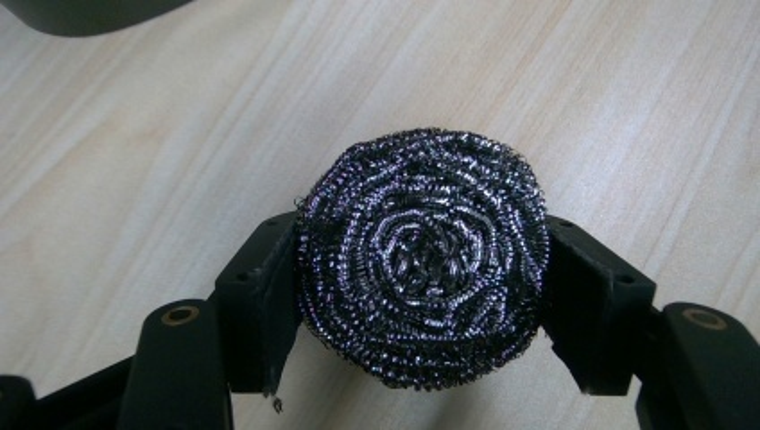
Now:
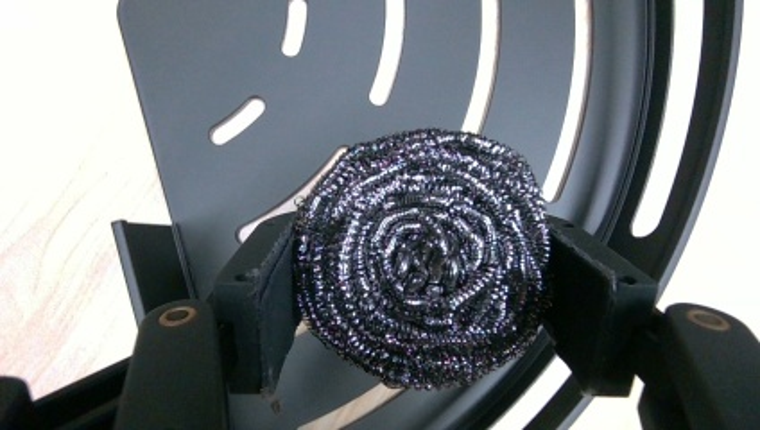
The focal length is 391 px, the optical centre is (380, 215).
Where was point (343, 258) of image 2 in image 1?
moved
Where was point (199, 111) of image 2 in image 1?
out of view
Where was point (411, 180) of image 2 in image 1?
moved
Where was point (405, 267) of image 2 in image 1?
moved
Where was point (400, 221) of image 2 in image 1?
moved
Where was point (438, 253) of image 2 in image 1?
moved
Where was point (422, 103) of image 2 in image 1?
out of view
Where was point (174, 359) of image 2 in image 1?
on the gripper
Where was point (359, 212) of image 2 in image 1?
moved
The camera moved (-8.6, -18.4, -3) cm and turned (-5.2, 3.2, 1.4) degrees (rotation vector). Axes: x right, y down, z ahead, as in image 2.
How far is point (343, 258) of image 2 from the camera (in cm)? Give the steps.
Match in image 1: it moved, so can't triangulate
Depth ≈ 7.9 cm
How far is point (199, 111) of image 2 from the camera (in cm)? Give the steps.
Match in image 1: out of view, so can't triangulate
Depth ≈ 15.4 cm
